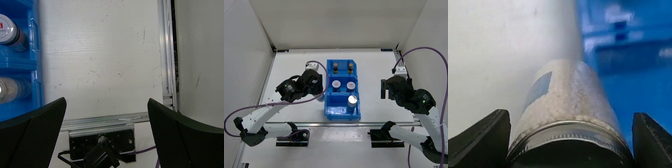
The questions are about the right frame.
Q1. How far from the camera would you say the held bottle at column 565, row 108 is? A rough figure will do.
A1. about 14 cm

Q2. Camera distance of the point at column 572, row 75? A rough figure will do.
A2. about 19 cm

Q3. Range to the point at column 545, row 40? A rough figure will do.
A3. about 40 cm

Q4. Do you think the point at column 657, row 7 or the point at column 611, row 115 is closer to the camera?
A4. the point at column 611, row 115

